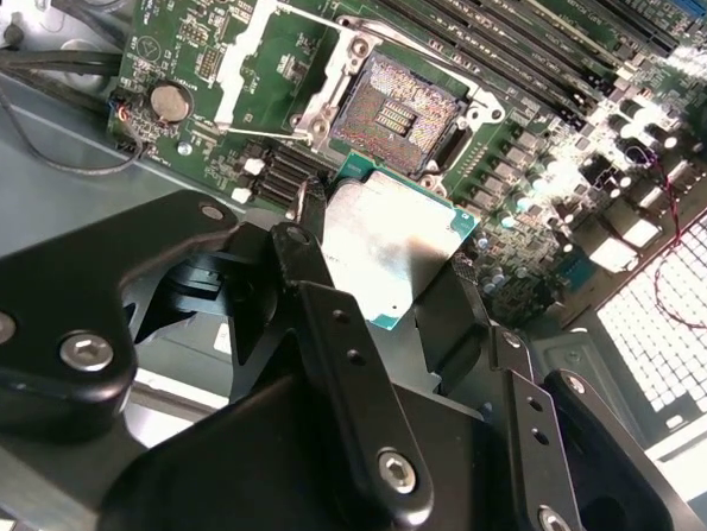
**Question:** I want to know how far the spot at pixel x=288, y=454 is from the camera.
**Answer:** ~6.7 centimeters.

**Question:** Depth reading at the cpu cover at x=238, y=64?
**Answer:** ~24.7 centimeters.

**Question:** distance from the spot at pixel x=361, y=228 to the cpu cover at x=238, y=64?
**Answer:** ~15.1 centimeters.

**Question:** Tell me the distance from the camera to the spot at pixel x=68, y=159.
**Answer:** ~24.6 centimeters.

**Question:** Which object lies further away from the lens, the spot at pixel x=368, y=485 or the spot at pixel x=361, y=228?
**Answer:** The spot at pixel x=361, y=228.

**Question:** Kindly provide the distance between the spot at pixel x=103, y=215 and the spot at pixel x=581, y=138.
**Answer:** ~25.9 centimeters.

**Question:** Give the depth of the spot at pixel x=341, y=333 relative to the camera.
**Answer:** ~8.5 centimeters.

